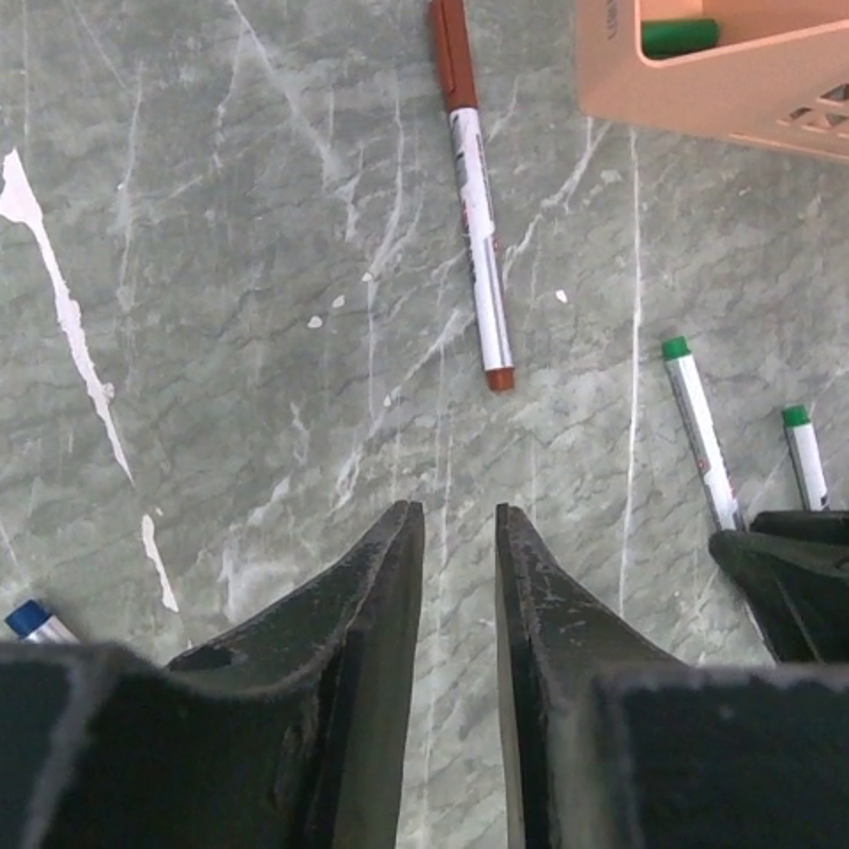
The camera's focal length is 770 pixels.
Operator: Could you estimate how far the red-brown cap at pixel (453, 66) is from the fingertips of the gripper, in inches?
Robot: 7.4 in.
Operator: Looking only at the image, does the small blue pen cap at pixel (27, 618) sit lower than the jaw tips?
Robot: Yes.
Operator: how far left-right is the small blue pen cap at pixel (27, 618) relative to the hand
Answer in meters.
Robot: Left by 0.125 m.
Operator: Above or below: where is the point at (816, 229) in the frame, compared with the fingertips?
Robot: Above.
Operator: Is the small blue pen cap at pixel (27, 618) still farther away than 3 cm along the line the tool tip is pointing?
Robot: No.
